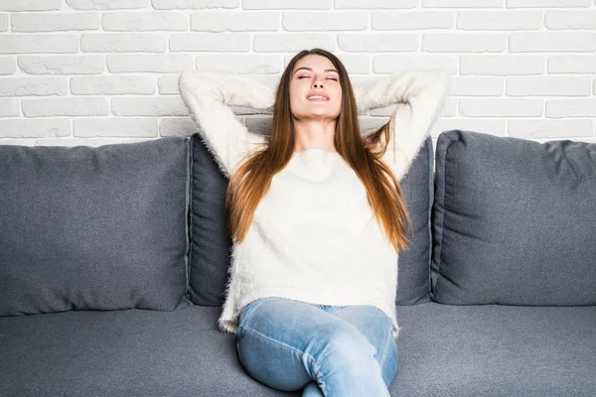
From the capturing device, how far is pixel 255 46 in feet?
7.18

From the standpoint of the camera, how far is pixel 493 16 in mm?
2164

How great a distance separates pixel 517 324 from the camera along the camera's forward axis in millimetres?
1661

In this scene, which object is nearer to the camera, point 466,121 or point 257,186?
point 257,186

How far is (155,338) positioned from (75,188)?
0.50 meters

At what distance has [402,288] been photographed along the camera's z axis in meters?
1.83

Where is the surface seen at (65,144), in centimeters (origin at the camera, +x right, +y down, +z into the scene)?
(-86, -20, 227)

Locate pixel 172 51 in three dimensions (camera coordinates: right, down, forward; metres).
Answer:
(-0.45, -0.52, 2.20)

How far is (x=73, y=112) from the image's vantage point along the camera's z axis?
2.25 meters

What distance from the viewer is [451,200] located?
1.85 metres

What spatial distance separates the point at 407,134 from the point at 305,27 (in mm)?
631

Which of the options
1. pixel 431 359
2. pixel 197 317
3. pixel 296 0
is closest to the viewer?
pixel 431 359

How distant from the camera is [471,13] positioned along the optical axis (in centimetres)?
216

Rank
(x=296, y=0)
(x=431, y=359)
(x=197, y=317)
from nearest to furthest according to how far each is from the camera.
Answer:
(x=431, y=359) → (x=197, y=317) → (x=296, y=0)

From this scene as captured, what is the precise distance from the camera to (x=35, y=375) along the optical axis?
138cm

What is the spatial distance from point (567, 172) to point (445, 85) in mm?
433

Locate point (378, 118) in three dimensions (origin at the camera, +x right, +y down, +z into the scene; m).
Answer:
(0.29, -0.29, 2.22)

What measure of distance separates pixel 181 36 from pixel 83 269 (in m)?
0.92

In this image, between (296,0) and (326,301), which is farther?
(296,0)

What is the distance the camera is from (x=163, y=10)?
7.15 ft

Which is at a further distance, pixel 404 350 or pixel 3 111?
pixel 3 111

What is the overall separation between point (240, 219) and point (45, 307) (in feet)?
2.02

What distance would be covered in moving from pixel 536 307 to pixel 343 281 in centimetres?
63
